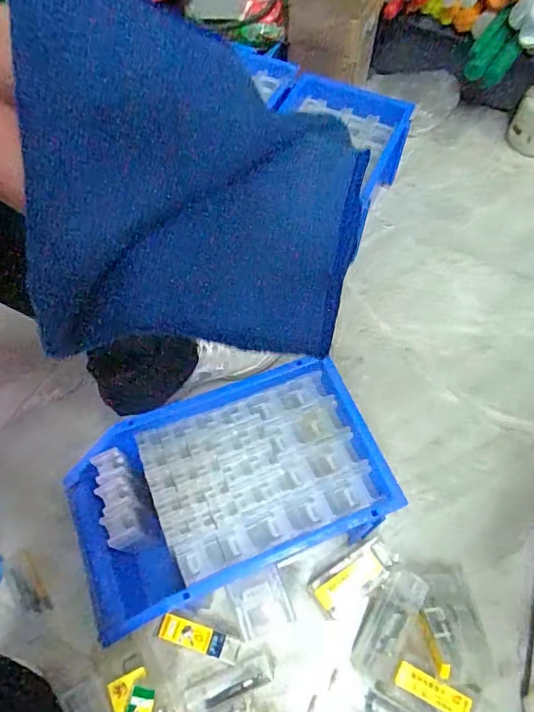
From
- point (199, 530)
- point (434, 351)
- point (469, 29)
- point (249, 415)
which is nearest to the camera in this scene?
point (199, 530)

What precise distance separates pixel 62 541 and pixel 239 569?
27.1cm

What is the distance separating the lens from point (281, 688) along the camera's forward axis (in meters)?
0.541

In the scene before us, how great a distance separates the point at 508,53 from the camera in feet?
2.787

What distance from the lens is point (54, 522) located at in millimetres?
641

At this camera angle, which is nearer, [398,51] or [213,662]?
[213,662]

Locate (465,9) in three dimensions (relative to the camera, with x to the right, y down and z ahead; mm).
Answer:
(334, -580, 853)

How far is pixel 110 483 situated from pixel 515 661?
0.504 metres

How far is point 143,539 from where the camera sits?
1.822 feet

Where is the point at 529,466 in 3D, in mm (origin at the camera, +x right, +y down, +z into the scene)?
(355, 151, 667)

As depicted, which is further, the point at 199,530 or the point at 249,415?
the point at 249,415

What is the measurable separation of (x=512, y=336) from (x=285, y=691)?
0.583 metres

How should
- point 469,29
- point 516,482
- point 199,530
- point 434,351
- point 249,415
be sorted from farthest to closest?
point 469,29 → point 434,351 → point 516,482 → point 249,415 → point 199,530

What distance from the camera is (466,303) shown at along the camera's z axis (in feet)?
2.622

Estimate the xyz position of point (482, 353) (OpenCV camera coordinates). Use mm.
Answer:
(329, -2, 757)

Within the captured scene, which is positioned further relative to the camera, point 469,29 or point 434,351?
point 469,29

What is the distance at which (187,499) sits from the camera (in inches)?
21.32

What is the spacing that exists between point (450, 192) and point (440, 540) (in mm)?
634

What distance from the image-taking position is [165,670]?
0.546 m

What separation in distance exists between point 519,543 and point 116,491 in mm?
501

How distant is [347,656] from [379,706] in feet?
0.184

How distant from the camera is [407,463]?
0.680 m

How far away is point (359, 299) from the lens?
80.8 centimetres
